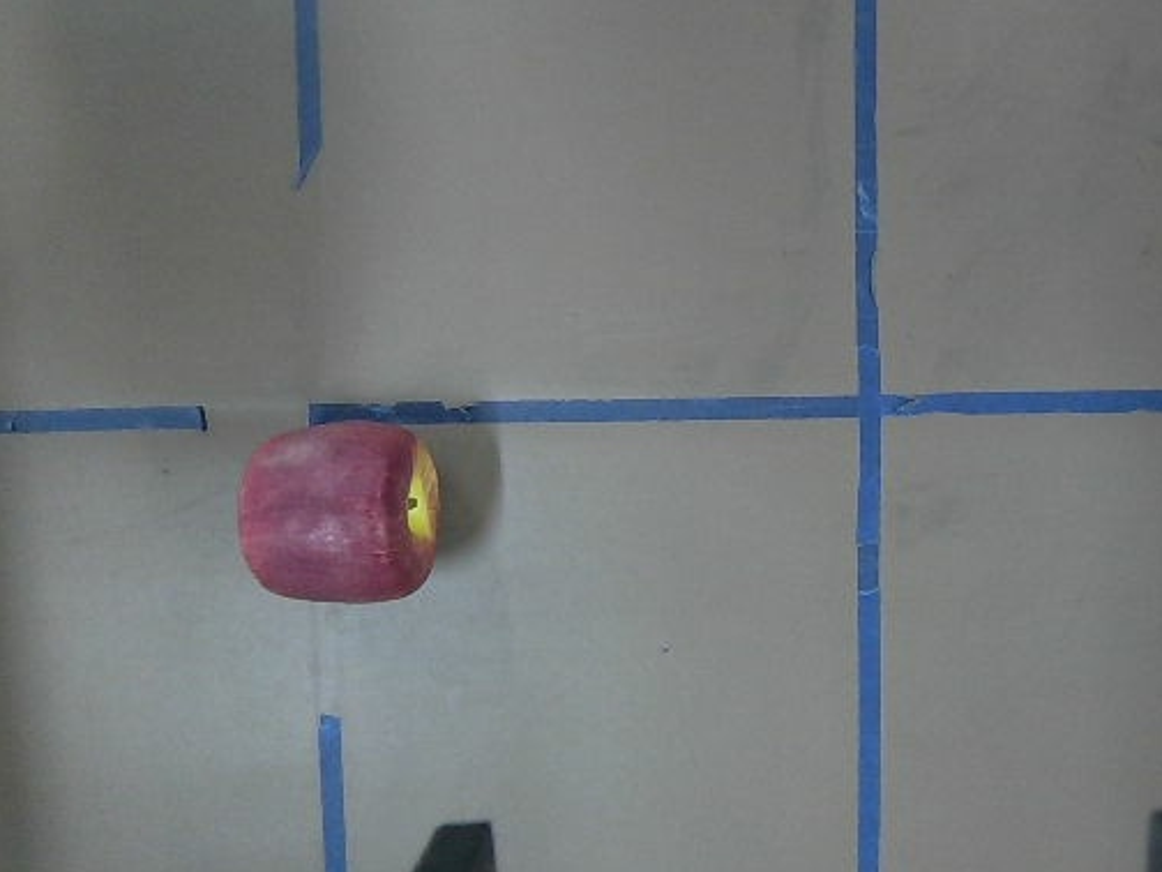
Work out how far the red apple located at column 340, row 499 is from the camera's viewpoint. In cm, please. The red apple located at column 340, row 499 appears at a camera distance of 41.1 cm.
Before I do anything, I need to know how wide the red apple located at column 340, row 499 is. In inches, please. The real width of the red apple located at column 340, row 499 is roughly 3.0 in.
